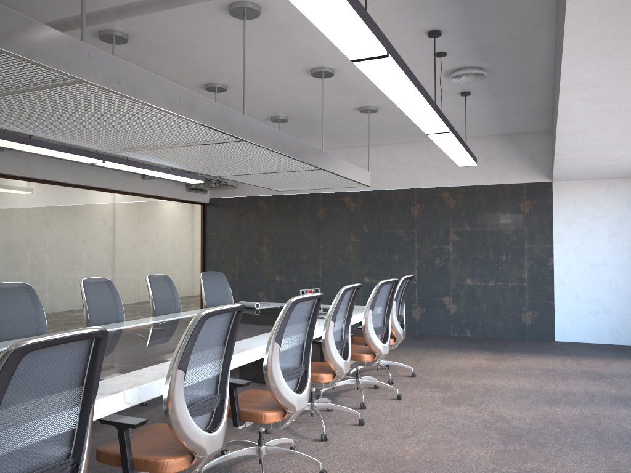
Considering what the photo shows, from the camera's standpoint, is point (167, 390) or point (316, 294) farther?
point (316, 294)

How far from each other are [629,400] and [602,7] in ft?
13.4

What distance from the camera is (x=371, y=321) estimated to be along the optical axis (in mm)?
5050

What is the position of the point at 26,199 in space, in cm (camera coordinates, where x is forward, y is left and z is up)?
(745, 394, 50)

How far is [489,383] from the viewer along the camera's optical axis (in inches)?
231

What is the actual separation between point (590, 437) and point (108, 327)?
403 cm

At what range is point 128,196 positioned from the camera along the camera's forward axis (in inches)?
365

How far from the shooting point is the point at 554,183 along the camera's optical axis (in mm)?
8721

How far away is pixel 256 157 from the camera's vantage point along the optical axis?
5.20 meters

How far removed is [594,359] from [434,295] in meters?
2.85

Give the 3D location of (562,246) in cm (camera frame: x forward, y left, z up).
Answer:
(865, -391, -16)

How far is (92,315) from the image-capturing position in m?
5.25

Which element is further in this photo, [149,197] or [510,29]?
[149,197]

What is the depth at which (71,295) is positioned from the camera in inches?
320

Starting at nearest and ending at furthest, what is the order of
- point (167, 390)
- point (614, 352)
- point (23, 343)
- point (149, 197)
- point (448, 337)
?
point (23, 343), point (167, 390), point (614, 352), point (448, 337), point (149, 197)

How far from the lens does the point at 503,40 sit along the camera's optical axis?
16.4 feet

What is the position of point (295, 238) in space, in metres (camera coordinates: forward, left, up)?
(10.48, 0.38, -0.03)

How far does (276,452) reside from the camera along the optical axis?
11.4 ft

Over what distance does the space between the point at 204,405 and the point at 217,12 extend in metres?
3.18

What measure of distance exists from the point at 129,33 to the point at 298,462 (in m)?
3.83

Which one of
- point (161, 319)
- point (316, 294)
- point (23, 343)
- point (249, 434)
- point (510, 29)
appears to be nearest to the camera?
point (23, 343)

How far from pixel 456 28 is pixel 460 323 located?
571 centimetres

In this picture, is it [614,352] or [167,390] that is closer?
[167,390]
